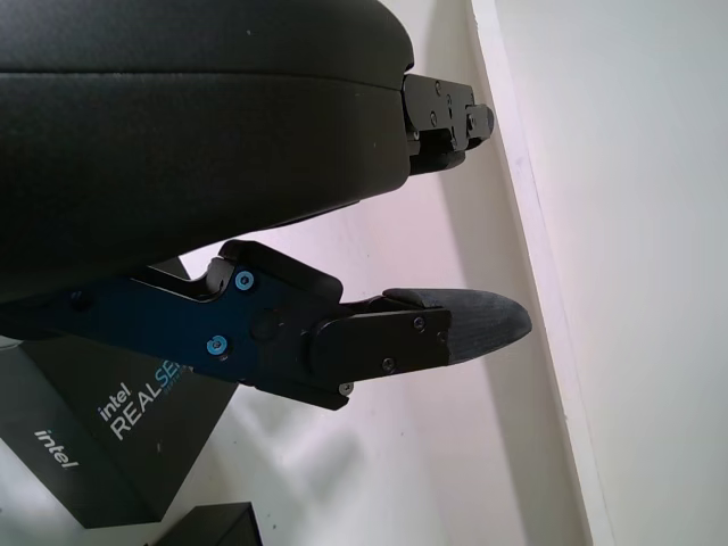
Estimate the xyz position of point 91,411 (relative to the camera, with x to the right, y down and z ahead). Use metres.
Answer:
(-0.088, 0.046, 0.143)

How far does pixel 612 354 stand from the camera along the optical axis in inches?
19.10

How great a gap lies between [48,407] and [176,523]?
103 mm

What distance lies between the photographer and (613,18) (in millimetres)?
451

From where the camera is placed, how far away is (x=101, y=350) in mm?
149

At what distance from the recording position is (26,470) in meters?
0.15

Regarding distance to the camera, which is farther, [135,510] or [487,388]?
[487,388]

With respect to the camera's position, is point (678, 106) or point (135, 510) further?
point (678, 106)

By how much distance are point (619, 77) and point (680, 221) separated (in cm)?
16.1

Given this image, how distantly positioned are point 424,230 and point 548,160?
6.12 inches

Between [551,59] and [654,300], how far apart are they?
0.28m

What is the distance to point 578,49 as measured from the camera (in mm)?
462

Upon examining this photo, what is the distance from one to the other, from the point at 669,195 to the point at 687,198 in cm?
1.7

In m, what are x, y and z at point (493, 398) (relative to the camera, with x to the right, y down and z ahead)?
(0.153, 0.152, 0.522)

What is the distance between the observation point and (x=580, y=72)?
1.520 ft

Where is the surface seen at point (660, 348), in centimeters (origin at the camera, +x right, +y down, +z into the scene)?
(31.7, 8.4, 47.2)

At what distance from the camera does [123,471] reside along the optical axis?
0.15 m

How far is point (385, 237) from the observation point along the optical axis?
550 mm

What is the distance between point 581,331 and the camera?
19.33 inches

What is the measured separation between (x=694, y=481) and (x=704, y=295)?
0.20 m

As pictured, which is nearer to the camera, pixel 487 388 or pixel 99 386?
pixel 99 386
